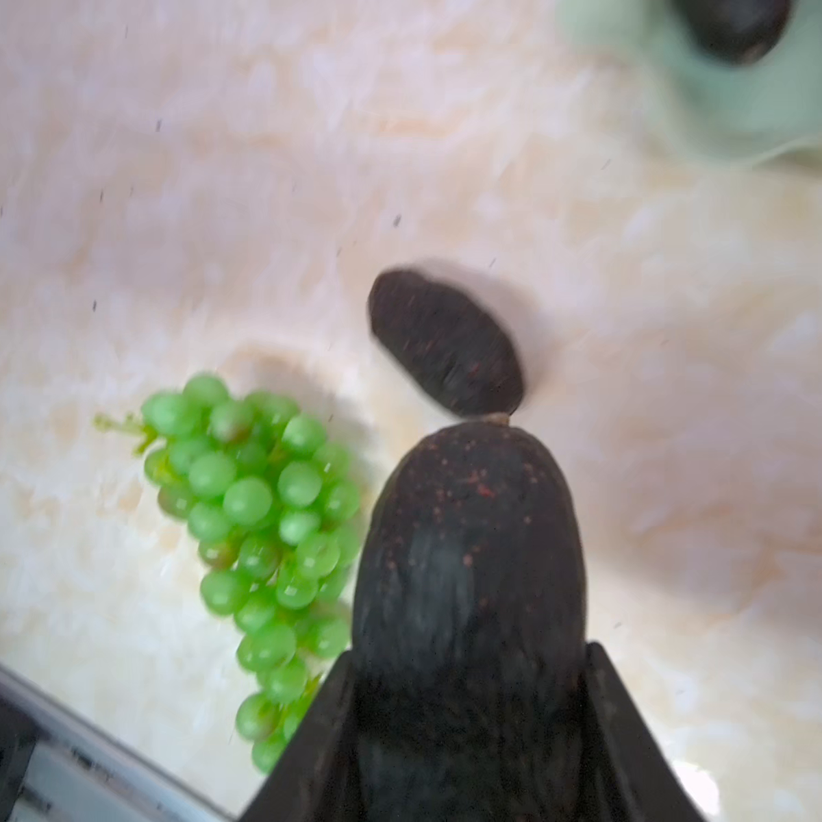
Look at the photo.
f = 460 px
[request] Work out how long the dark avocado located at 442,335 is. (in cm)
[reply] 8.5
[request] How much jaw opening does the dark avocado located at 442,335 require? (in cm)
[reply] 4.1
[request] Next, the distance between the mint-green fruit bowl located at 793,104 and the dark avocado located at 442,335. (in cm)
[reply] 19.2
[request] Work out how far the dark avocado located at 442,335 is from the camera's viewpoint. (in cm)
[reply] 19.2
